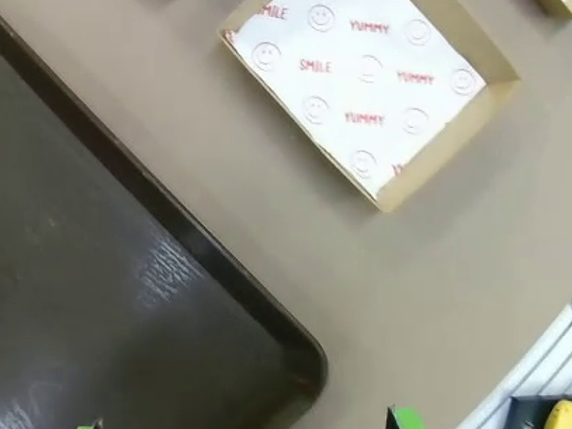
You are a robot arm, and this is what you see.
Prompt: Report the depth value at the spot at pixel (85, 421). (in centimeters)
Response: ~28.9 centimeters

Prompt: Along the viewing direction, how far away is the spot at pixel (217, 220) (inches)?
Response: ~12.1 inches

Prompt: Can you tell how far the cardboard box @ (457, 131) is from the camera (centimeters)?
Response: ~30.8 centimeters

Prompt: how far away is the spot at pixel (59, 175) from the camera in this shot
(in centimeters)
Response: ~28.8 centimeters

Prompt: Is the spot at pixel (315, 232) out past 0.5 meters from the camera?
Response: No

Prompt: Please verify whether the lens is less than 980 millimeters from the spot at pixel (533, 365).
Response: Yes

